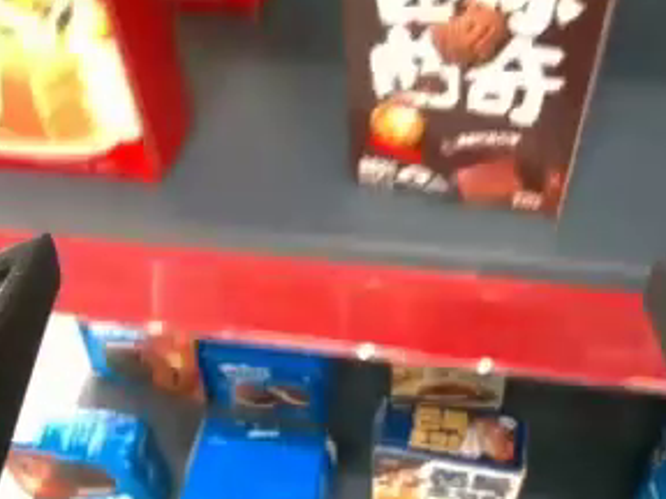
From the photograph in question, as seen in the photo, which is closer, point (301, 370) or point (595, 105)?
point (595, 105)

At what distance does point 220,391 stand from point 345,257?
0.405 meters

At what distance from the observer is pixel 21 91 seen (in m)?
0.308

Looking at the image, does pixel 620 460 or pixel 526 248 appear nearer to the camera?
pixel 526 248

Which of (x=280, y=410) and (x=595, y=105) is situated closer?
(x=595, y=105)

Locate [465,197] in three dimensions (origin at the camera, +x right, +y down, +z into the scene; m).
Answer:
(0.053, -0.020, 0.312)

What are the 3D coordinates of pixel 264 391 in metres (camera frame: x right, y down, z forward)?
(-0.060, 0.126, 0.659)

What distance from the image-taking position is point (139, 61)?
0.997 feet

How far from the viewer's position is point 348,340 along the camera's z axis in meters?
0.318

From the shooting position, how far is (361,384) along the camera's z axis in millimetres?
686

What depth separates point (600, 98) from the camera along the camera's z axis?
0.362m

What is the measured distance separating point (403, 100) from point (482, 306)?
84mm

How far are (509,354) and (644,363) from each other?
1.99 inches

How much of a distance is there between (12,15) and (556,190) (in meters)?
0.217

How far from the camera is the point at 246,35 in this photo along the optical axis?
40.3 centimetres

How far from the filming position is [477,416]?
0.515m

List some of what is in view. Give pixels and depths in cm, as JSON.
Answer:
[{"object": "brown chocolate box", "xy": [479, 38], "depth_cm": 26.2}]

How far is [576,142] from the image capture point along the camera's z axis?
283mm
